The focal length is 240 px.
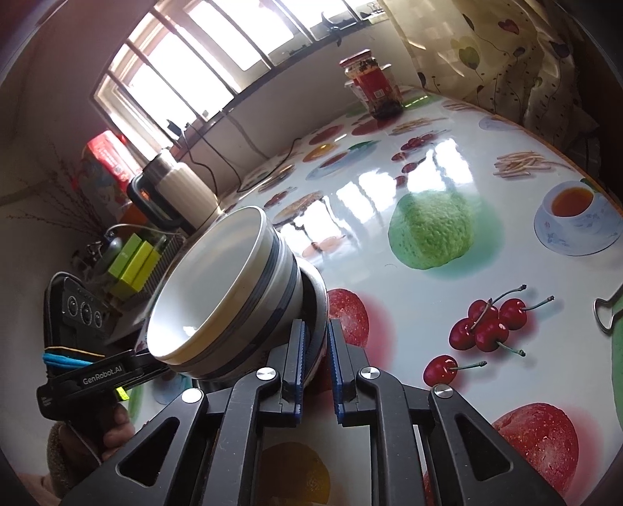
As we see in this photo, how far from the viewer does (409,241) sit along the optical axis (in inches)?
6.76

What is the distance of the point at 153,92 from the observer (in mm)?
519

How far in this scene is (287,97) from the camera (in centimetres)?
55.2

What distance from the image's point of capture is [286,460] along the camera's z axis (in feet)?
0.372

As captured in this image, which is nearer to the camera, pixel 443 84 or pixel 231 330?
pixel 231 330

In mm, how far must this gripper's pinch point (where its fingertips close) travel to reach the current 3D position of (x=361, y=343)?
37

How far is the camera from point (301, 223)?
28.7 cm

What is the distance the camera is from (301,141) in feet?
1.922

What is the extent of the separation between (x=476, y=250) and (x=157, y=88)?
36.72 inches

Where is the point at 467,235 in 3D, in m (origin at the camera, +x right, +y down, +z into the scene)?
(0.109, -0.020, 0.141)

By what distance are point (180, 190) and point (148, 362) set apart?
1.632 ft

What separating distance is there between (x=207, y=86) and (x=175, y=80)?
0.129 metres

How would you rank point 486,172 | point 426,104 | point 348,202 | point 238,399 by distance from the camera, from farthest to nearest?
point 426,104 → point 348,202 → point 486,172 → point 238,399

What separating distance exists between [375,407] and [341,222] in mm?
197

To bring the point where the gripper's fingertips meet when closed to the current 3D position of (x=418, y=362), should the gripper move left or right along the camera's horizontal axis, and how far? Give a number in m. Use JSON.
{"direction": "right", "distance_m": 0.058}

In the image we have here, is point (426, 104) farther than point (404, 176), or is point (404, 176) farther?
point (426, 104)

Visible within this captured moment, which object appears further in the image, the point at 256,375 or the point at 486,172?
the point at 486,172

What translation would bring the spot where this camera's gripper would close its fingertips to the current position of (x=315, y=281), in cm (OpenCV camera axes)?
(0.2, -2.6, 1.7)

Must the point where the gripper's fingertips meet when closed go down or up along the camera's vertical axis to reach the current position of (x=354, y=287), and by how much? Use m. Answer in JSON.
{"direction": "up", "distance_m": 0.019}

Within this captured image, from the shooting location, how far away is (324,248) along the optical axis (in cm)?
22.9

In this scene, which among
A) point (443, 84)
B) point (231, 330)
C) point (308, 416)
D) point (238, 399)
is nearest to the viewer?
point (238, 399)

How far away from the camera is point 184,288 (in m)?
0.173

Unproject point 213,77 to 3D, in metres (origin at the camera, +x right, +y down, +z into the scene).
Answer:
(-0.292, -0.563, 0.512)

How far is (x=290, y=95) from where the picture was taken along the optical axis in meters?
0.545

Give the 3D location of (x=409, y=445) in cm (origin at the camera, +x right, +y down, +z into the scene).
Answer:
(2.5, 4.6, 4.4)

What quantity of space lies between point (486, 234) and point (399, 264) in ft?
0.226

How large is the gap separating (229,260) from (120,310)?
35.81 inches
